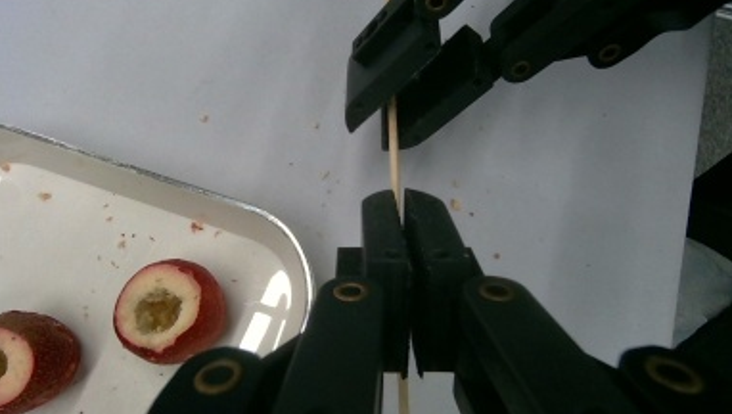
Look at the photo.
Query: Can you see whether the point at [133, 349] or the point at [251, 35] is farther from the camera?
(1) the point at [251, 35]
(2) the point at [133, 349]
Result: (1)
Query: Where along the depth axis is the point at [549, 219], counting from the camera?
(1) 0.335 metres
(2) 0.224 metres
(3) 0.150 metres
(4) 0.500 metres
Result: (3)
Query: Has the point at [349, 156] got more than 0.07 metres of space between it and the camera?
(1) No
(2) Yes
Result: (2)
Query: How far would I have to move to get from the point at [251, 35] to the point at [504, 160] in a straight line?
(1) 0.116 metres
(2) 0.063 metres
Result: (1)
